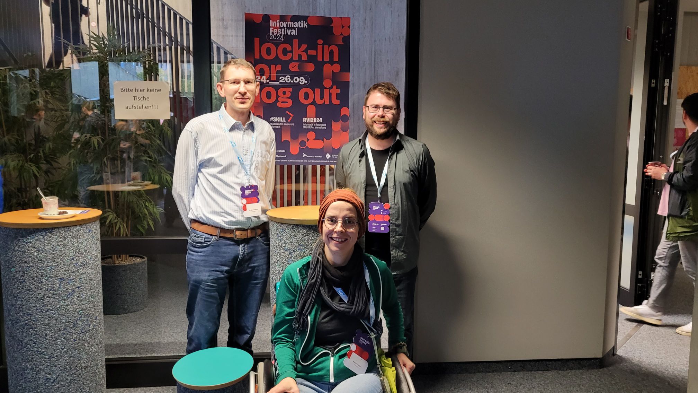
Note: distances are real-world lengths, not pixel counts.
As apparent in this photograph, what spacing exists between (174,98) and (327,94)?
2.82ft

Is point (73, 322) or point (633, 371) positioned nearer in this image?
point (73, 322)

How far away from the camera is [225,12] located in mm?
2797

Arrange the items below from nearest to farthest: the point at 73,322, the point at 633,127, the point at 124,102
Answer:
the point at 73,322, the point at 124,102, the point at 633,127

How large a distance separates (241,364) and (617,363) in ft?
8.14

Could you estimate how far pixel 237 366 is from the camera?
6.71 feet

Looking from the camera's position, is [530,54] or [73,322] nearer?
[73,322]

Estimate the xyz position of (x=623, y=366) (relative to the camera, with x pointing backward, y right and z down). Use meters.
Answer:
(-3.18, 1.73, 1.07)

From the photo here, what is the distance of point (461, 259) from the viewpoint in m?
3.01

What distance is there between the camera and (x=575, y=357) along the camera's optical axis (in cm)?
315

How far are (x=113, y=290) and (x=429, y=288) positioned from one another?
189cm

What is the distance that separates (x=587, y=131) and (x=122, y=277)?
9.53 feet

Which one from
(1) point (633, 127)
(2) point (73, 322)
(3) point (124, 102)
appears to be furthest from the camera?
(1) point (633, 127)

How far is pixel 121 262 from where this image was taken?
2992mm

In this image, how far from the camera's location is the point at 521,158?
2.99 meters

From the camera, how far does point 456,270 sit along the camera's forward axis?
3016mm

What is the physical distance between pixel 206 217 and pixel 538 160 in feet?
6.34

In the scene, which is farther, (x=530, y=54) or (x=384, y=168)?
(x=530, y=54)

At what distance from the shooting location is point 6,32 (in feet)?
8.95

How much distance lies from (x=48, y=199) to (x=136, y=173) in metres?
0.67

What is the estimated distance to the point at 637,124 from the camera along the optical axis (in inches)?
165

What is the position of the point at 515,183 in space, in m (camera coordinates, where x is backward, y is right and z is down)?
(-2.99, 0.99, -0.08)

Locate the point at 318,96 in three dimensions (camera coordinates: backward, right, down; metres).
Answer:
(-2.91, -0.18, -0.58)
